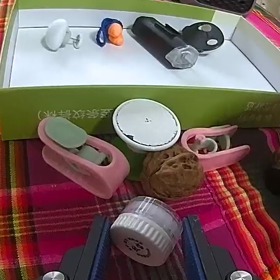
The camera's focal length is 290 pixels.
farthest of the pink clips seen at column 83, row 158 and the small white-capped jar seen at column 146, row 237	The pink clips.
3D distance between the small white-capped jar seen at column 146, row 237 and the pink clips seen at column 83, row 158	1.9 inches.
the small white-capped jar seen at column 146, row 237 grip opening	1.0 inches.
